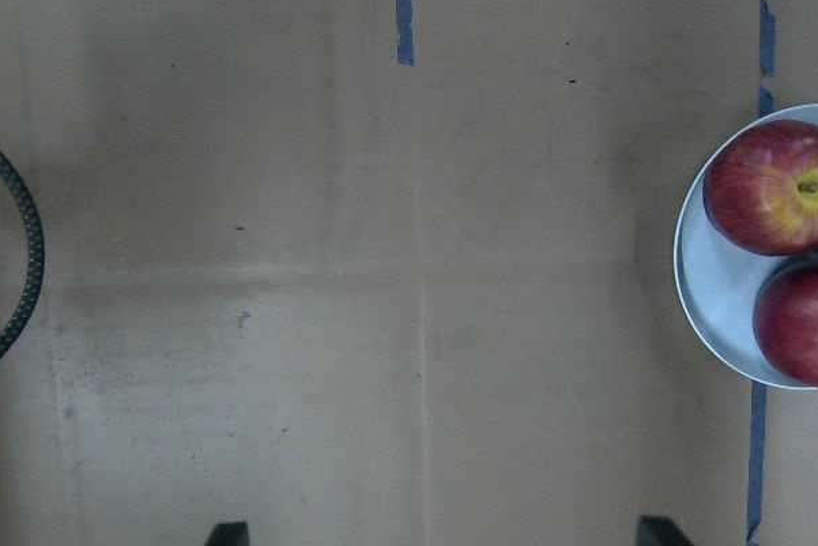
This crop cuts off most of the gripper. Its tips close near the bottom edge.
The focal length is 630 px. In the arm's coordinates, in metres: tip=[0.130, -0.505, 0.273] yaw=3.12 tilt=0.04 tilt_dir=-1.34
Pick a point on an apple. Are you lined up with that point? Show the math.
Apple: pixel (765, 180)
Where the gripper would land: (416, 371)
Offset right in the picture ≈ 0.197 m
Offset up in the picture ≈ 0.117 m
Picture right, in the arm's axes = (cos(yaw), sin(yaw)) = (cos(3.12), sin(3.12)) = (-1.000, 0.022)
Picture up, in the arm's axes = (-sin(yaw), cos(yaw)) = (-0.022, -1.000)
Move = offset right × picture right + offset up × picture up = 0.197 × (-1.000, 0.022) + 0.117 × (-0.022, -1.000) = (-0.200, -0.113) m
New position = tip + move = (0.130, -0.505) + (-0.200, -0.113) = (-0.070, -0.618) m
Distance to move = √((-0.200)² + (-0.113)²) = 0.230 m
Lined up (within 0.02 m)? 0.230 ≥ 0.02, so no
